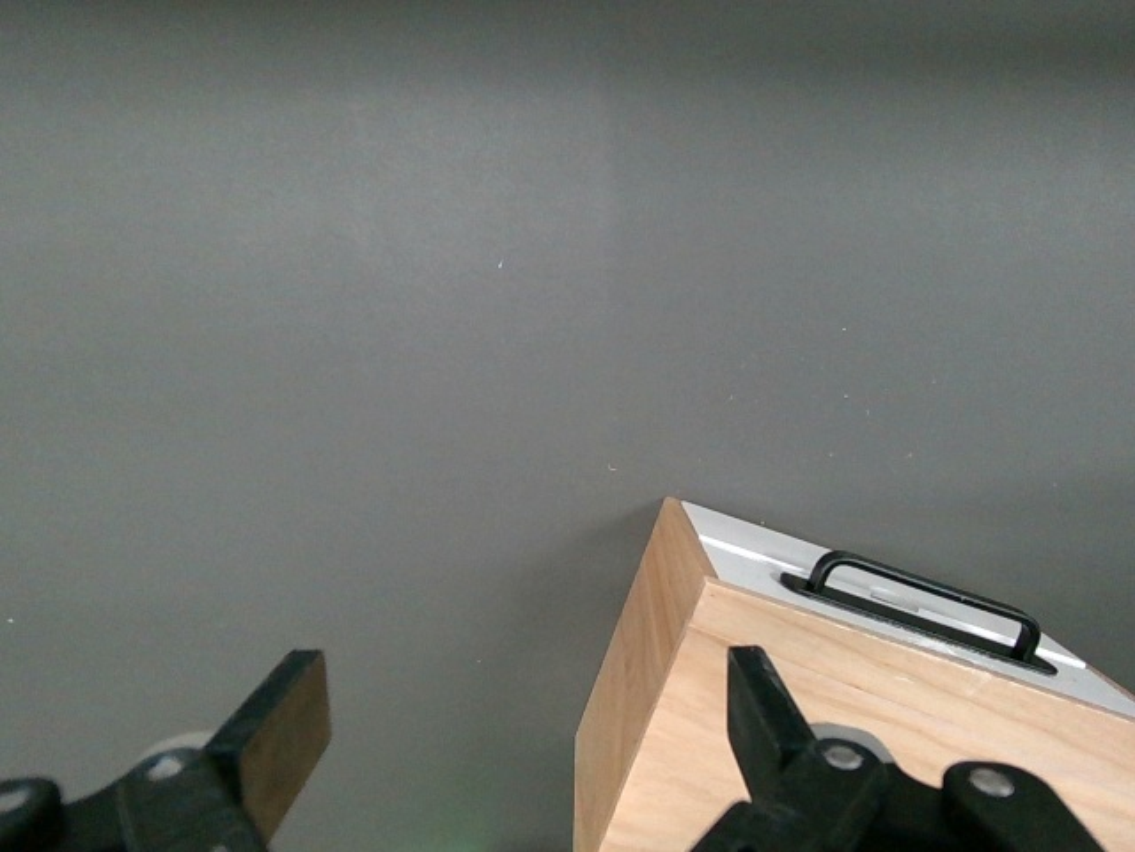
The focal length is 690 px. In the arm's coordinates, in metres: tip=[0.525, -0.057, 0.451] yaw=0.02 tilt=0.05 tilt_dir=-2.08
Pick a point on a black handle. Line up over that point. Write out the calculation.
Black handle: pixel (813, 586)
Where the gripper would land: (574, 436)
Error right in the image ≈ 0.165 m
Error up in the image ≈ -0.085 m
Image right, in the arm's axes = (cos(yaw), sin(yaw)) = (cos(0.02), sin(0.02)) = (1.000, 0.020)
Image up, in the arm's axes = (-sin(yaw), cos(yaw)) = (-0.020, 1.000)
Move = error right * image right + error up * image up = 0.165 * (1.000, 0.020) + (-0.085) * (-0.020, 1.000) = (0.167, -0.082) m
New position = tip + move = (0.525, -0.057) + (0.167, -0.082) = (0.692, -0.139) m
Length of the move = sqrt(0.167^2 + (-0.082)^2) = 0.186 m
Lined up before the move (within 0.02 m)? 0.186 >= 0.02, so no
